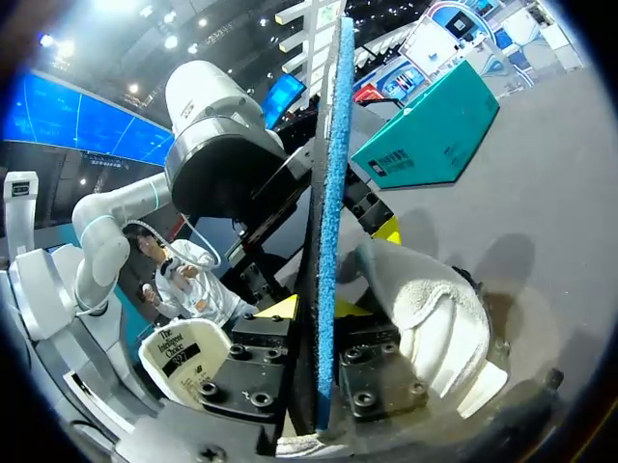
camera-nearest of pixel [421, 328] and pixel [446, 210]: pixel [421, 328]
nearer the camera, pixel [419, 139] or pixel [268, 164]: pixel [268, 164]
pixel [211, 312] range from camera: 1.147 m
